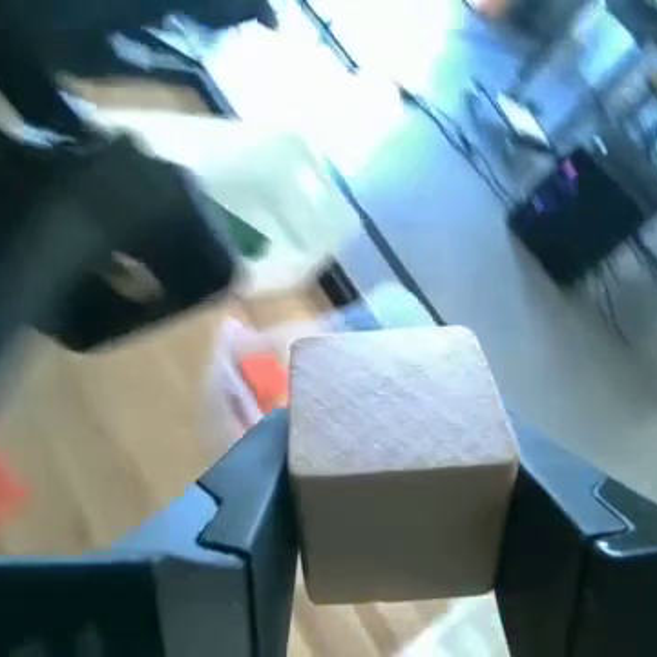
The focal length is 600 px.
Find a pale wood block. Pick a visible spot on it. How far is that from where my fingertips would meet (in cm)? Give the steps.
Where the fingertips would meet: pixel (385, 431), depth ≈ 10.9 cm
Pale wood block: pixel (402, 457), depth ≈ 7.6 cm
Forward = object depth - fingertip depth = 7.6 - 10.9 = -3.3 cm
Right of the fingertips ≈ -0.1 cm
Down from the fingertips ≈ -0.2 cm
Total distance = √(forward² + right² + down²) = √((-3.3)² + (-0.1)² + (-0.2)²) = 3.3 cm
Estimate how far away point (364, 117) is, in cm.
286.9
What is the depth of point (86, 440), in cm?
37.1
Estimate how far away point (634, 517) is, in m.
0.07
